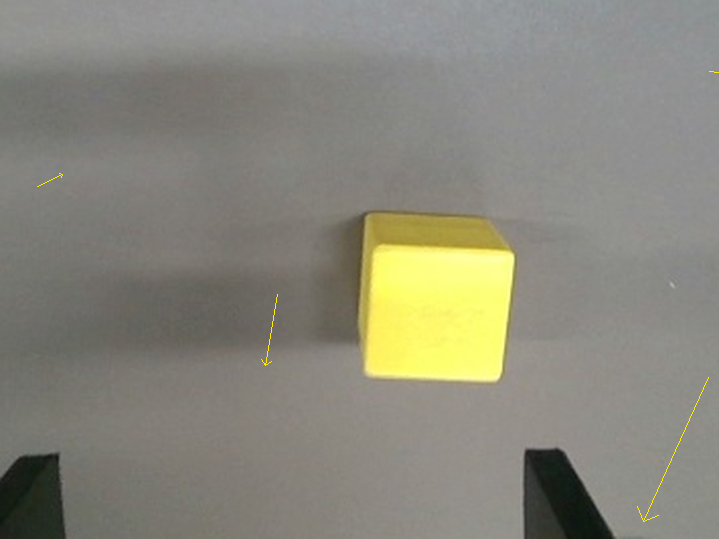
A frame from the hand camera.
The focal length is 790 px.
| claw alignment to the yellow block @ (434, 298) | 1.7 inches to the right / 0.3 inches up |
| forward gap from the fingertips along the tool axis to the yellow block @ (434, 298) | 4.2 inches |
